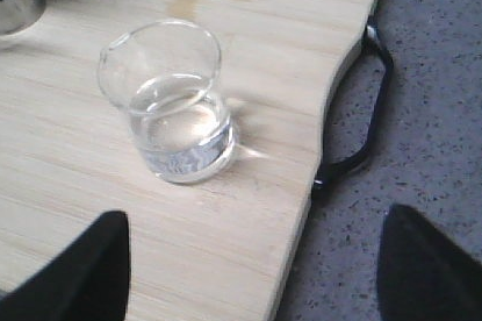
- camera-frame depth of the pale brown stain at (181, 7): 13.0 in
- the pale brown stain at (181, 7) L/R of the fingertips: left
